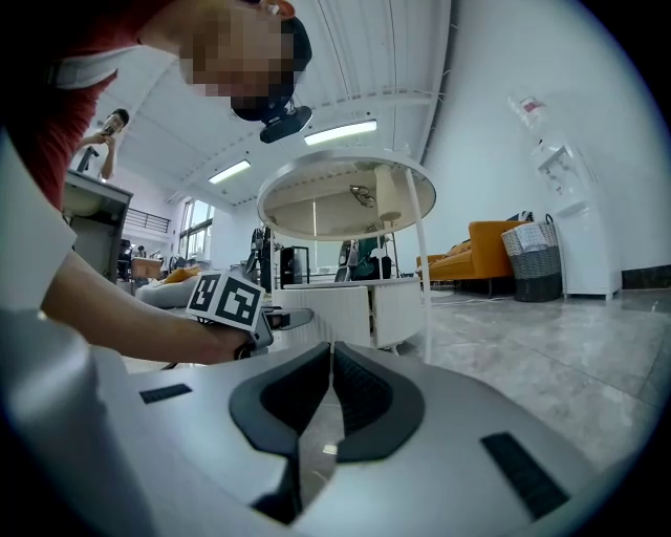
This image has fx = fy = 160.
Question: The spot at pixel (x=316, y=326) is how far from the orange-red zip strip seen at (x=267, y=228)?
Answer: The camera can't see the orange-red zip strip from here.

Question: At which pixel can you see the coffee table, and how far away, in metres?
Answer: (x=345, y=305), 0.30 m

